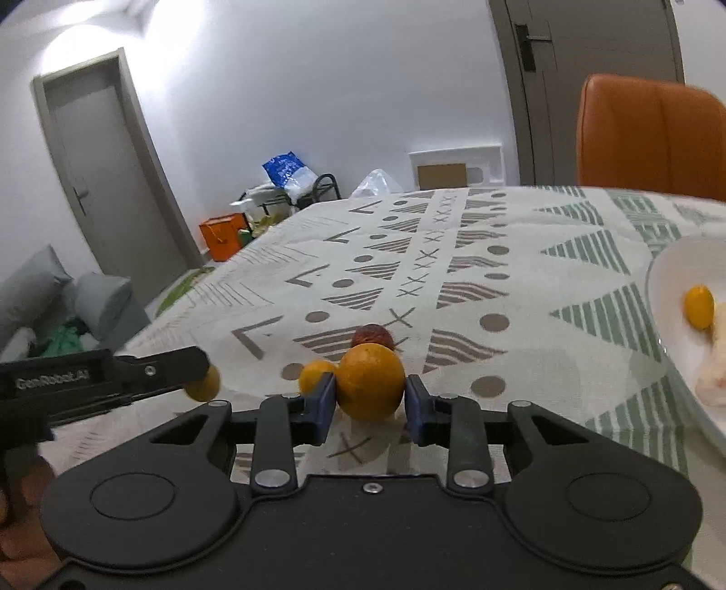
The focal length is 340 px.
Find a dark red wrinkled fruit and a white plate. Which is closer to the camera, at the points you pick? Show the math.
Dark red wrinkled fruit: at (371, 332), depth ≈ 20.1 cm
White plate: at (664, 283), depth ≈ 14.4 cm
Compare the depths: 14.4 < 20.1
Answer: white plate
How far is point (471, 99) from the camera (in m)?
1.301
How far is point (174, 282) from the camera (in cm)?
249.4
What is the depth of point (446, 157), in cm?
149.6
